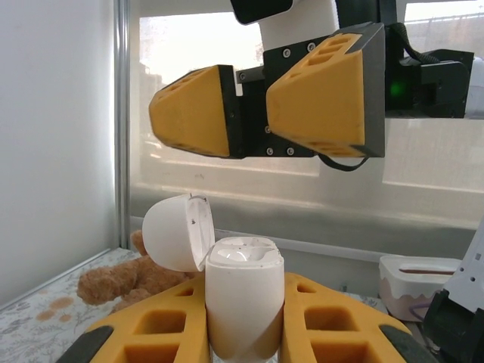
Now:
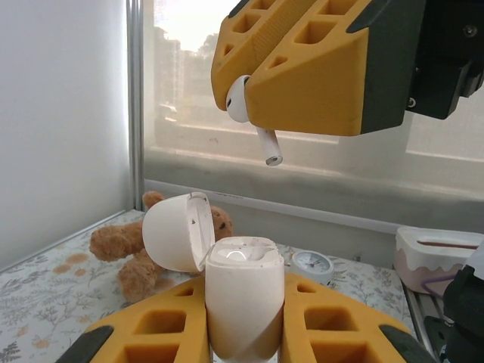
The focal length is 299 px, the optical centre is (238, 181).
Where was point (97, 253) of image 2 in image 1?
[84, 297]
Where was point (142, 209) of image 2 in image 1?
[128, 247]
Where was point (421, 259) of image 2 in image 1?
[404, 286]
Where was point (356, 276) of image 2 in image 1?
hidden
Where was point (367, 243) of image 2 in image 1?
[353, 272]
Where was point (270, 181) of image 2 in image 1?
[255, 215]
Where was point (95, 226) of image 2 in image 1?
[80, 267]
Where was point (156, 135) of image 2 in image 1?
[141, 172]
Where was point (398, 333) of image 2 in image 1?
on the gripper
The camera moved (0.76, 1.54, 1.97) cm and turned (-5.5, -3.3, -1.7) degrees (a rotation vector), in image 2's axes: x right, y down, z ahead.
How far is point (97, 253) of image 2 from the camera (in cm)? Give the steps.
In image 1: (84, 297)
Lens distortion: small
Without the rotation = (84, 297) rotated by (5.5, 3.3, 1.7) degrees = (107, 258)
Disparity in x = 107 - 97 = 10 px
Pixels from centre = 107 - 238 = -131 px
Depth = (focal length * move right - pixels from centre * move ahead) / disparity = (299 * 0.76 - (-131) * 1.97) / 10 = (227.24 - (-258.07)) / 10 = 485.31 / 10 = 48.5 cm
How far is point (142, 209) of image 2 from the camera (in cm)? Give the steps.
In image 1: (128, 247)
Lens distortion: small
Without the rotation = (128, 247) rotated by (5.5, 3.3, 1.7) degrees = (147, 214)
Disparity in x = 147 - 142 = 5 px, too small to triangulate
Depth ≈ 91.8 cm
